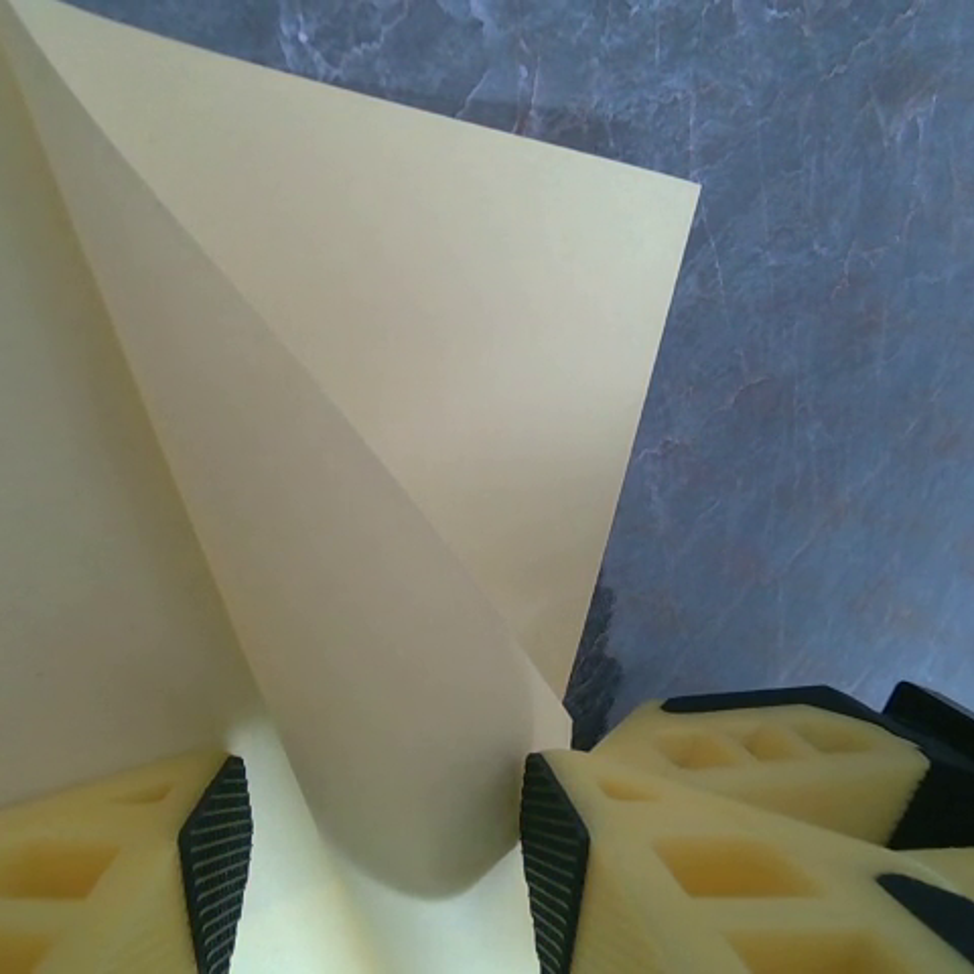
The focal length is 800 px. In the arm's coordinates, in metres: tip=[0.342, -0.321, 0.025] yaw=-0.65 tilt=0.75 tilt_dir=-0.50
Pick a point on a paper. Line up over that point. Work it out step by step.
Paper: at (252, 404)
Where the gripper would land: (341, 754)
Error right in the picture ≈ -0.008 m
Error up in the picture ≈ 0.045 m
Picture right, in the arm's axes = (cos(yaw), sin(yaw)) = (cos(-0.65), sin(-0.65)) = (0.796, -0.605)
Picture up, in the arm's axes = (-sin(yaw), cos(yaw)) = (0.605, 0.796)
Move = error right × picture right + error up × picture up = -0.008 × (0.796, -0.605) + 0.045 × (0.605, 0.796) = (0.021, 0.041) m
Target = tip + move = (0.342, -0.321) + (0.021, 0.041) = (0.363, -0.280) m
Distance to move = √(0.021² + 0.041²) = 0.046 m
Lined up before moving (within 0.02 m)? 0.046 ≥ 0.02, so no
